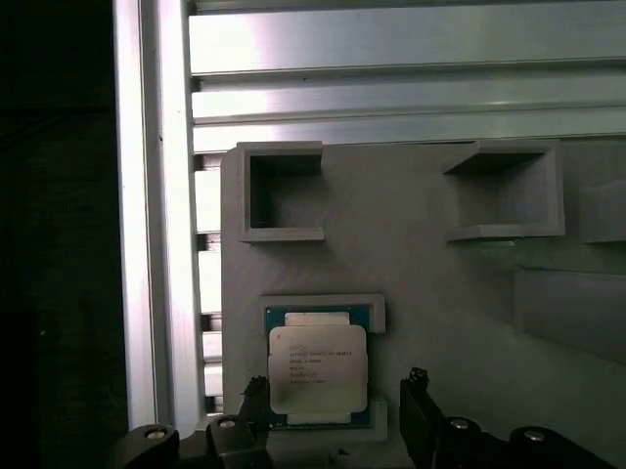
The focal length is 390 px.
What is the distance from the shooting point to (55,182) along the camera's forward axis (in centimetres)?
102.1

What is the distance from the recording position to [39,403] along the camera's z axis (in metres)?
0.999

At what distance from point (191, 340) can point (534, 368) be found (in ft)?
0.551

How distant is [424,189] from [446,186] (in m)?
0.011

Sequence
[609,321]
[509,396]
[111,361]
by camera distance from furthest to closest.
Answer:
[111,361]
[509,396]
[609,321]

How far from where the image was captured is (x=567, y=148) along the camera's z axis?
192mm

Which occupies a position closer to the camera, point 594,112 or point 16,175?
point 594,112

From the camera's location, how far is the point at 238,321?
0.185 meters

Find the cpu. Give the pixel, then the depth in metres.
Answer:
(317, 369), 0.169 metres

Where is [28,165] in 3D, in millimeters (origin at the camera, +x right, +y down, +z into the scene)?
(-754, -198, 1021)

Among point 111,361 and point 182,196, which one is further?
point 111,361

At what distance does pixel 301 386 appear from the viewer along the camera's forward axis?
168 mm

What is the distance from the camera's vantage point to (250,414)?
13.1cm

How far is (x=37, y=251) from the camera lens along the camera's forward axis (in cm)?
101.5

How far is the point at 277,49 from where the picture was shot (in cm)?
19.5

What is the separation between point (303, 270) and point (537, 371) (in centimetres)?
12.4

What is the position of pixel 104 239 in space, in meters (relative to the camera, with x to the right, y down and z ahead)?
(-0.549, 0.000, 1.018)

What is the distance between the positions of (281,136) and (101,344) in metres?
1.025

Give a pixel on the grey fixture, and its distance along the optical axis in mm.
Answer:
[411, 283], 187 mm
